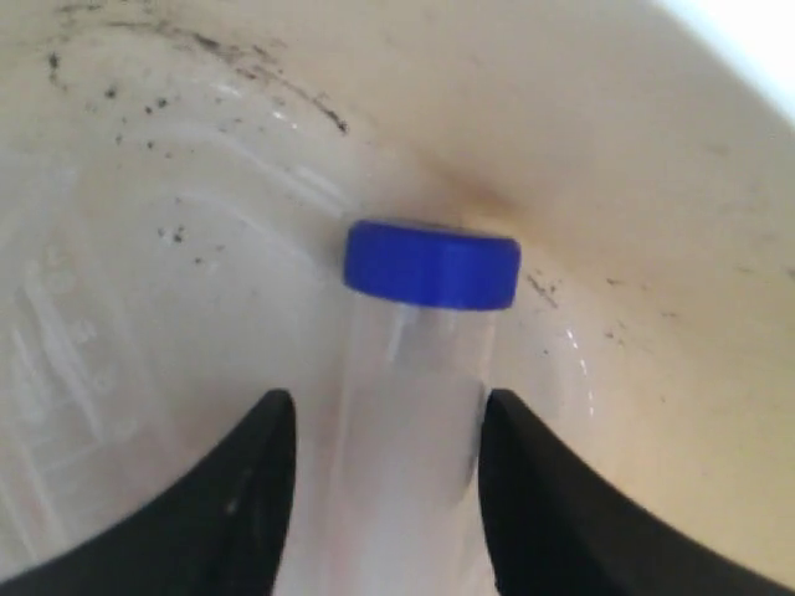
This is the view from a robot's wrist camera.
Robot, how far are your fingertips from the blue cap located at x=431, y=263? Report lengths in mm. roughly 37 millimeters
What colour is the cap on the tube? Blue
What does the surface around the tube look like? It is a pale, off-white surface with dark specks and smudges.
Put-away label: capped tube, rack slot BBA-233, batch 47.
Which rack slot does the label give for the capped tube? Slot BBA-233
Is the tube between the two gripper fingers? Yes, the tube is between the two fingers.
